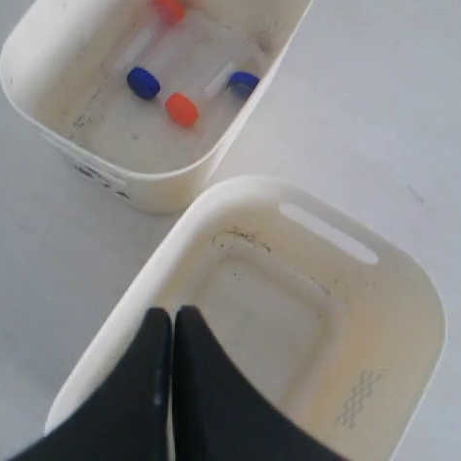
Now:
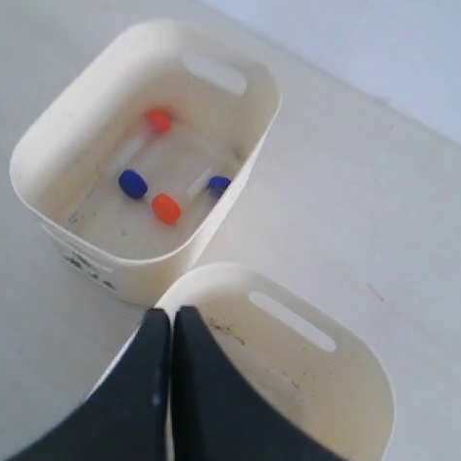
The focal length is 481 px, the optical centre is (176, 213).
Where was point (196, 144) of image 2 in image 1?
[213, 31]
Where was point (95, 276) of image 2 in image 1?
[107, 186]
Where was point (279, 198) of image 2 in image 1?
[309, 91]
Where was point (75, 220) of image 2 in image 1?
[82, 124]
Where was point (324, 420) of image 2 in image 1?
[357, 330]
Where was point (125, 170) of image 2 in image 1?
[134, 68]
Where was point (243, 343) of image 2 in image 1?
[270, 253]
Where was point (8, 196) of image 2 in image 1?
[5, 102]
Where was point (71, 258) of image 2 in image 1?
[80, 168]
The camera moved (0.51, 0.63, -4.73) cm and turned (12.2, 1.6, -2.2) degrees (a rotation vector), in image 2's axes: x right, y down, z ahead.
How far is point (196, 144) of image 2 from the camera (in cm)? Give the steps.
Match in image 1: (213, 31)
Lens distortion: small
Without the rotation = (213, 31) rotated by (-12.2, -1.6, 2.2) degrees = (203, 142)
Disparity in x = 203 - 196 = 7 px, too small to triangulate
Depth ~ 60.2 cm
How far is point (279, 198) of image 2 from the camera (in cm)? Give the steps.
Match in image 1: (309, 91)
Lens distortion: small
Without the rotation = (309, 91) rotated by (-12.2, -1.6, 2.2) degrees = (293, 201)
Disparity in x = 293 - 279 = 14 px
Pixels from centre = 293 - 176 = 117 px
Depth = (focal length * move right - pixels from centre * move ahead) / disparity = (481 * 0.51 - 117 * (-4.73)) / 14 = (245.31 - (-553.41)) / 14 = 798.72 / 14 = 57.1 cm
